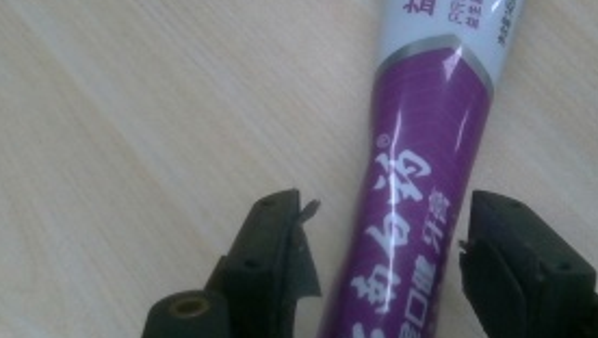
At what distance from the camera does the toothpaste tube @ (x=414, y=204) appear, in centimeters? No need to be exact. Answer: Somewhere near 11 cm.
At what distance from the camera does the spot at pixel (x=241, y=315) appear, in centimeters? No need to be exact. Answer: Somewhere near 7 cm.
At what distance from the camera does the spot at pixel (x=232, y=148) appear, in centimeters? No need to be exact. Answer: Somewhere near 15 cm.
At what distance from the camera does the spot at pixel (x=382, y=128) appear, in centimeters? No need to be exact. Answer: Somewhere near 11 cm.
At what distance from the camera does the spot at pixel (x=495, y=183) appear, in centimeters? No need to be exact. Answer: Somewhere near 13 cm.
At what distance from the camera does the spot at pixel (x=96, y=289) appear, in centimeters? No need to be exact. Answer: Somewhere near 14 cm.
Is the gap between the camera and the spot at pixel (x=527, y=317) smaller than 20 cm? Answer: yes
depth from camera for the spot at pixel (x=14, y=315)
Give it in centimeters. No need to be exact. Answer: Its depth is about 15 cm.
